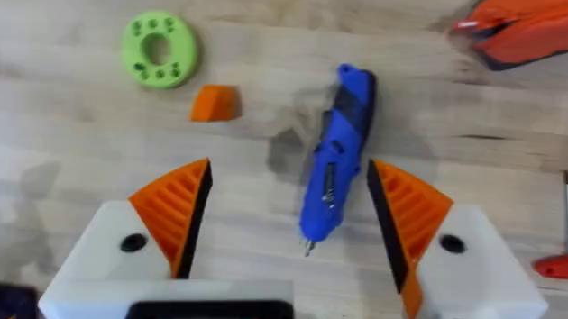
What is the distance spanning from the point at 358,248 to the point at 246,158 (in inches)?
7.00

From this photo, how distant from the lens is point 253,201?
414mm

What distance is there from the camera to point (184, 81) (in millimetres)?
390

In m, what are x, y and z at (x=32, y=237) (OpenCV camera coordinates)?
(-0.342, 0.106, 0.454)

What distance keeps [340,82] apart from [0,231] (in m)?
0.495

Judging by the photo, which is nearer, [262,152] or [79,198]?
[262,152]

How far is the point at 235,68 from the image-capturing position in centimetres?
39.0

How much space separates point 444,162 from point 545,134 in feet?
0.374

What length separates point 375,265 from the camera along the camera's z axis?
411mm

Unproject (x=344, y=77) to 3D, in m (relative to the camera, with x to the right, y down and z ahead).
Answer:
(0.065, -0.088, 0.349)

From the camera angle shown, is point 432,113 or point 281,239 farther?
point 281,239

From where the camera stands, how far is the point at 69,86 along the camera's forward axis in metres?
0.414

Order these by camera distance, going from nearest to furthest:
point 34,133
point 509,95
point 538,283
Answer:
1. point 509,95
2. point 538,283
3. point 34,133

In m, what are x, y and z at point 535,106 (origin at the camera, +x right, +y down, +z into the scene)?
(0.281, -0.059, 0.364)

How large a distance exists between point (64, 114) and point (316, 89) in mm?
320

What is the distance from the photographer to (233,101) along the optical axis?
393 mm

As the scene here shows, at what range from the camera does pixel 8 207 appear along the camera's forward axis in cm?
45.0

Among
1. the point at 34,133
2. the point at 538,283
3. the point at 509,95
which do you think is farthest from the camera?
the point at 34,133

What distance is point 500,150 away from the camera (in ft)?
1.229

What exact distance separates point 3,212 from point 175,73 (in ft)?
1.027

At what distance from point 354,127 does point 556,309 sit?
1.103 feet

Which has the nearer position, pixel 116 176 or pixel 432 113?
pixel 432 113

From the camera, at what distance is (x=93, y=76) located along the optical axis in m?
0.409
